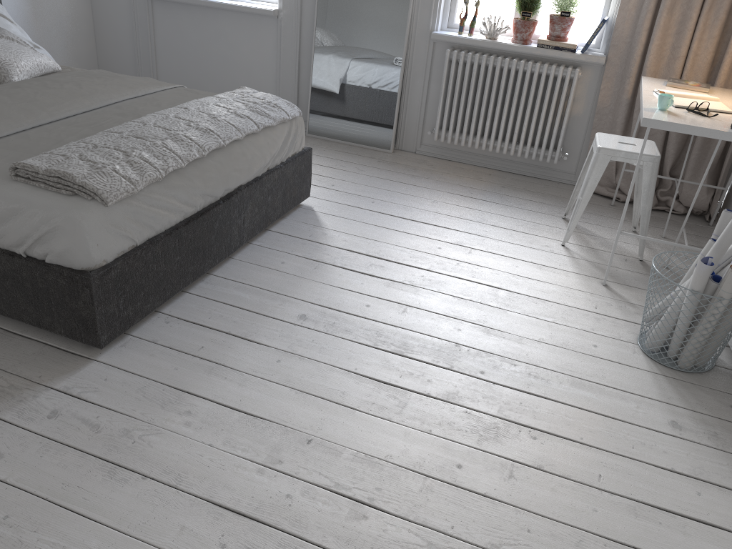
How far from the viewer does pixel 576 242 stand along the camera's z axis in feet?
11.1

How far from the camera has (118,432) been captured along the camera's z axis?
6.12 ft

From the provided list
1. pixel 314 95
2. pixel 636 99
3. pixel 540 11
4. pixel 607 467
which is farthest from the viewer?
pixel 314 95

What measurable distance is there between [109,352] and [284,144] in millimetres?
1340

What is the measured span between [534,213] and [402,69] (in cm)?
136

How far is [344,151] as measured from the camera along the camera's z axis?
4384mm

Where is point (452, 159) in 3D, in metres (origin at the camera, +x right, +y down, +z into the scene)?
(0.60, -0.79, 4.42)

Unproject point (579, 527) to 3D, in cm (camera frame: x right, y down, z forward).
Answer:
(58, 69, 171)

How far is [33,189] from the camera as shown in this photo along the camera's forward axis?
2061mm

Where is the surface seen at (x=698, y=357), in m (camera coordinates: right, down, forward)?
(1.24, 0.32, 2.36)

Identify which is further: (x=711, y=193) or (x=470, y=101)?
(x=470, y=101)

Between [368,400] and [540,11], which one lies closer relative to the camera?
[368,400]

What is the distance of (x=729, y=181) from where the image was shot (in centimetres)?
356

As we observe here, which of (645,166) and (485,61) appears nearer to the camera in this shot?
(645,166)

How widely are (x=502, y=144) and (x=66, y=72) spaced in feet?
8.73

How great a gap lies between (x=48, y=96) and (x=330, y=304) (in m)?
1.53

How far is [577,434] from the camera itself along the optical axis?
204cm

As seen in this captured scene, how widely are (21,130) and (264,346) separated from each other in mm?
1320

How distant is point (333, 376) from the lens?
2.19 meters

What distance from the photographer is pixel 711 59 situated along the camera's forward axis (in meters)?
3.53

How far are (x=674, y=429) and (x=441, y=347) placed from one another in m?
0.83

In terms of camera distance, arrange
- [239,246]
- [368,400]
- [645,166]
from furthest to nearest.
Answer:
[645,166]
[239,246]
[368,400]

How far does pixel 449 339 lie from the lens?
2.45 metres
